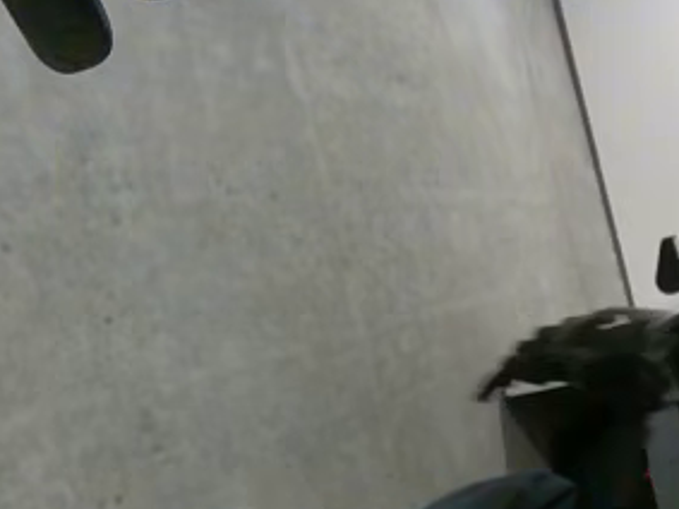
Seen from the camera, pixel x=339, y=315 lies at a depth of 137 cm.
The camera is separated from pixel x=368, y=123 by 159 cm.
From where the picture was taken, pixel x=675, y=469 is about 164 cm away.
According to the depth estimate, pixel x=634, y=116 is 273 cm from the camera.
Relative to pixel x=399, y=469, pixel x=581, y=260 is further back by 106 cm.
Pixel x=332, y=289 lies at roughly 137 cm from the camera.
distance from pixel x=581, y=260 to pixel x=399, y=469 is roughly 123 cm
